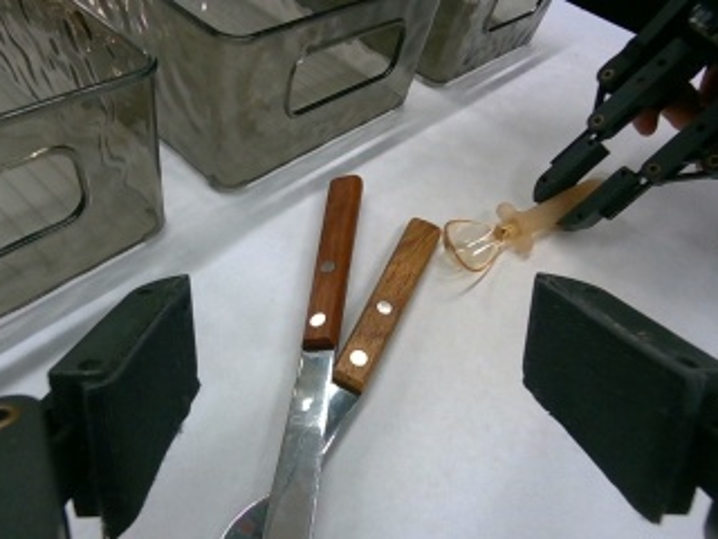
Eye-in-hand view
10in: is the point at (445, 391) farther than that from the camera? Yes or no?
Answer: no
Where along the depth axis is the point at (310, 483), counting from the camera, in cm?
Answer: 15.0
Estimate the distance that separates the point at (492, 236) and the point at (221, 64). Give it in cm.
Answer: 15.1
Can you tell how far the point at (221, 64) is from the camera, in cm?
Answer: 17.9
